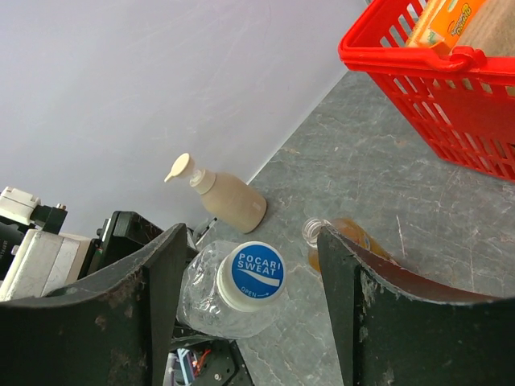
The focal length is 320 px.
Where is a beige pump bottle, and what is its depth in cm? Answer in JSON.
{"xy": [228, 197], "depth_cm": 59.1}
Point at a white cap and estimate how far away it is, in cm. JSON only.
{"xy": [251, 277], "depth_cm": 14.3}
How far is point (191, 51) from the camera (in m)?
0.641
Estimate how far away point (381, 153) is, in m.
0.538
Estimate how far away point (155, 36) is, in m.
0.604
